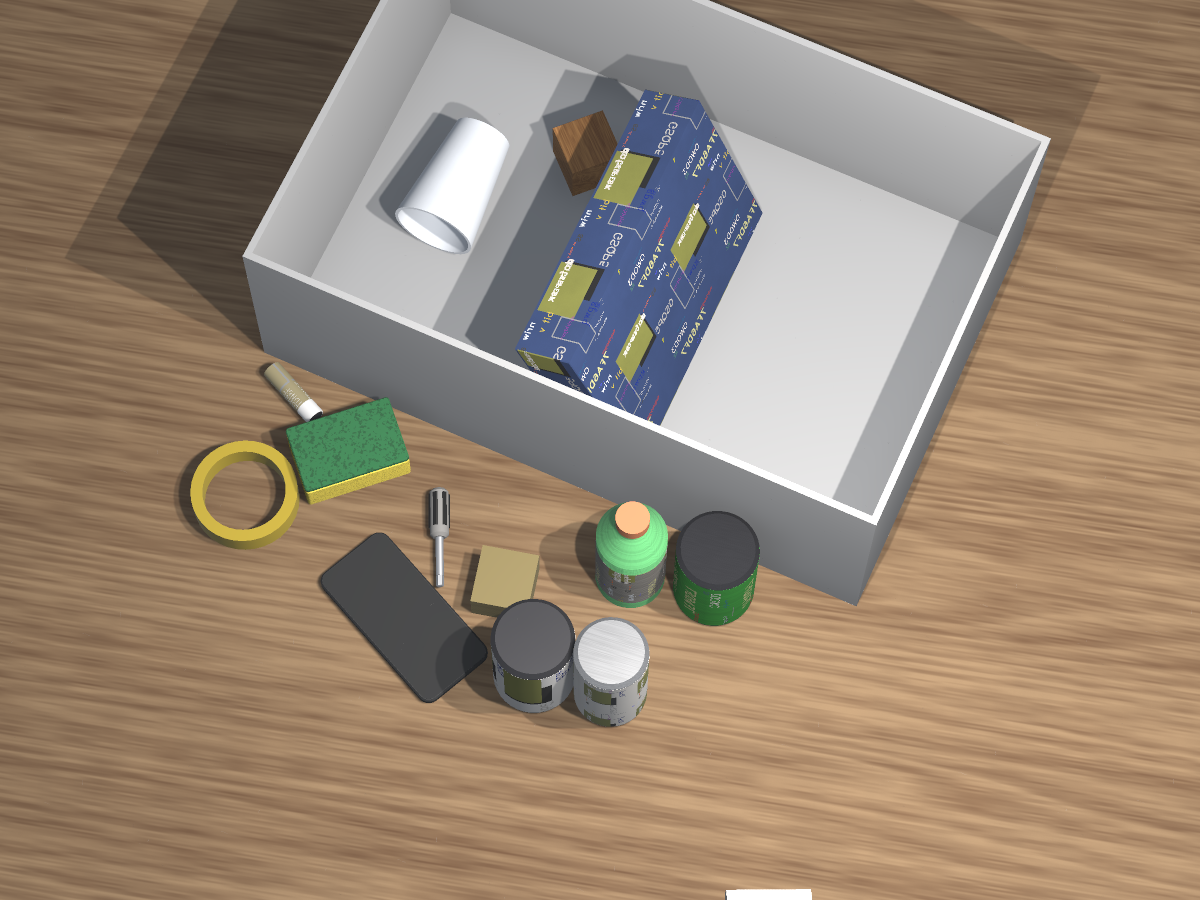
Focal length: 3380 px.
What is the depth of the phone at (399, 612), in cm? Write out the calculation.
Real size ~ 15.8 cm
Edge pixels: (348, 553), (459, 680)
Size in pixels = sqrt((459 - 348)**2 + (680 - 553)**2) = 169 px
Depth = focal length * real size / size in pixels = 3380 * 15.8 / 169 = 316.0 cm
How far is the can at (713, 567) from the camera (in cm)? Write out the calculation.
Real size ~ 7.2 cm
Edge pixels: (675, 563), (756, 572)
Size in pixels = sqrt((756 - 675)**2 + (572 - 563)**2) = 81 px
Depth = focal length * real size / size in pixels = 3380 * 7.2 / 81 = 300.4 cm
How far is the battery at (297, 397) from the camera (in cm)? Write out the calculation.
Real size ~ 6.7 cm
Edge pixels: (269, 366), (316, 418)
Size in pixels = sqrt((316 - 269)**2 + (418 - 366)**2) = 70 px
Depth = focal length * real size / size in pixels = 3380 * 6.7 / 70 = 323.5 cm
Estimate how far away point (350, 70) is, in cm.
301.4
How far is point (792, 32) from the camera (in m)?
3.276
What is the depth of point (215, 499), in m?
3.102
